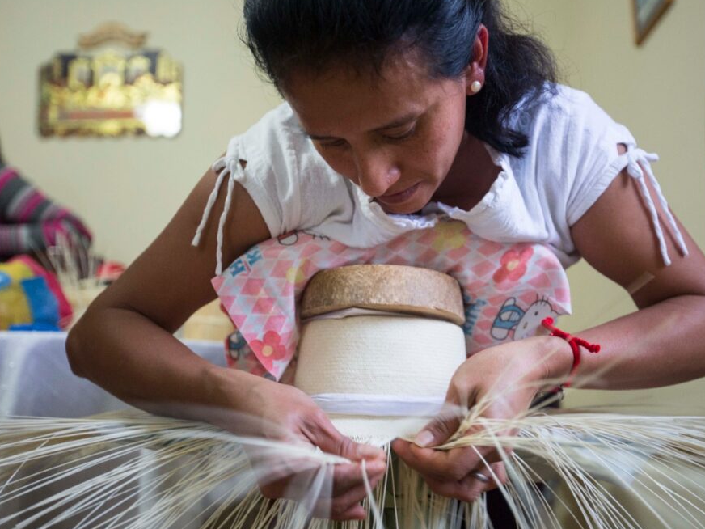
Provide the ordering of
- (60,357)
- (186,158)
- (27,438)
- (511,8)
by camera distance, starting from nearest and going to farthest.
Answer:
(27,438)
(511,8)
(60,357)
(186,158)

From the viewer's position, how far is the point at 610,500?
70cm

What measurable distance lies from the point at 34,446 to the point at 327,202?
16.5 inches

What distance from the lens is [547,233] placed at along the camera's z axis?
83cm

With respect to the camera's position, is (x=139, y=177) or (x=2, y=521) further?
(x=139, y=177)

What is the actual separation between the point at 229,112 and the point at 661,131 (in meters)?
1.50

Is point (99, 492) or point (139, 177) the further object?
point (139, 177)

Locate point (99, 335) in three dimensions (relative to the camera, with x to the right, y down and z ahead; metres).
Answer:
(-0.30, 0.08, 0.85)

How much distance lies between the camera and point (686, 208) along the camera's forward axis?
130 cm

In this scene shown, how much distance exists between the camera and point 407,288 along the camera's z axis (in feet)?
2.49

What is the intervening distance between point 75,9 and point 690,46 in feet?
7.25

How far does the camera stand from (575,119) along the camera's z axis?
2.73 ft

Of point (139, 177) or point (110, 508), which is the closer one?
point (110, 508)

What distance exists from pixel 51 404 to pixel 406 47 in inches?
40.4

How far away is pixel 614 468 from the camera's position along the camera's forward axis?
2.17ft

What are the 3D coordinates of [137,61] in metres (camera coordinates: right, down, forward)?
(-0.78, -0.73, 2.59)

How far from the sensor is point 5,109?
8.77ft

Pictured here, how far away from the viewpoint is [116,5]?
105 inches

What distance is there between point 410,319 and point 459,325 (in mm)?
92

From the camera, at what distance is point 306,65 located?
0.65 meters

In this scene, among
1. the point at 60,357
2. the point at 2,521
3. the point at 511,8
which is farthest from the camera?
the point at 60,357

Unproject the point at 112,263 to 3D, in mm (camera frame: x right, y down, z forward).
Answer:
(-708, -3, 2123)

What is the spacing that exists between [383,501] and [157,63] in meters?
2.25
